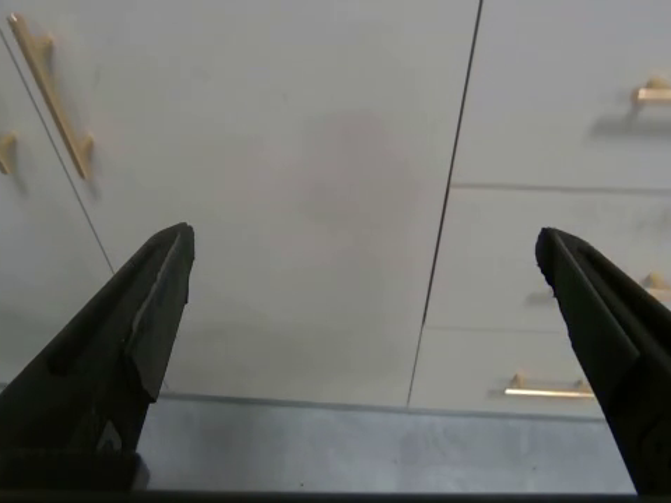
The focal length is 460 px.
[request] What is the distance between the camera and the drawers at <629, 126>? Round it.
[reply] 39 cm
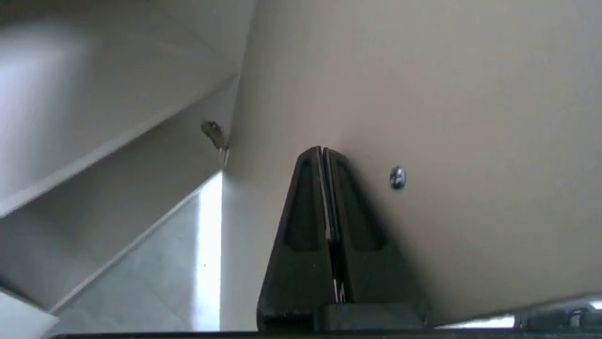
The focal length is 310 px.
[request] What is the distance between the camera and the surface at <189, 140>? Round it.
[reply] 70 cm
